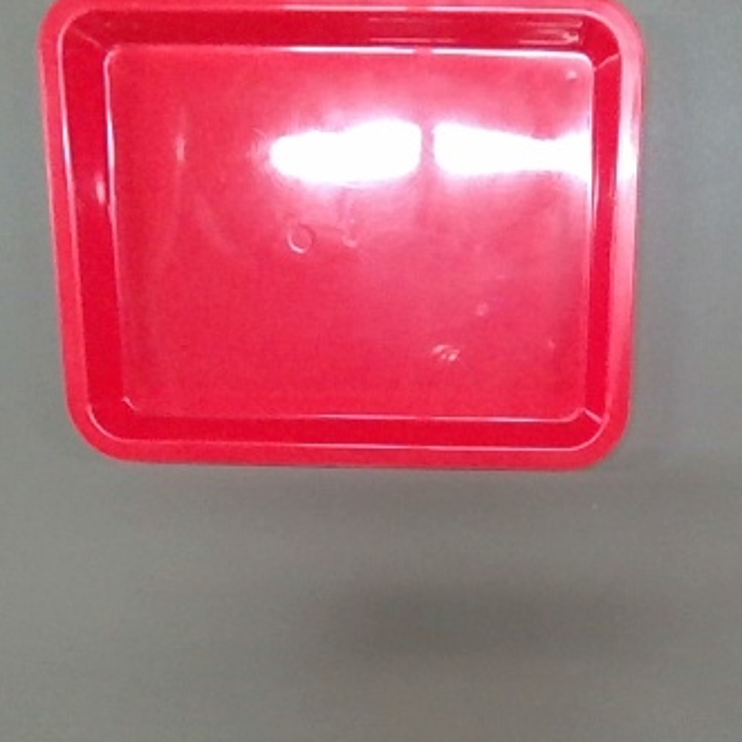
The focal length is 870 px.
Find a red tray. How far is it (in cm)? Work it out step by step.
Position in the image: (341, 207)
Endpoints: (54, 221), (632, 230)
Size in pixels = √((632 - 54)² + (230 - 221)²) = 578 px
Real size ≈ 32.6 cm
Distance from the camera = focal length × real size / size in pixels = 870 × 32.6 / 578 = 49.1 cm
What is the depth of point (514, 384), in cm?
53.2
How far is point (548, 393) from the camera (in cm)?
53.3
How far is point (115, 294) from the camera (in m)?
0.521
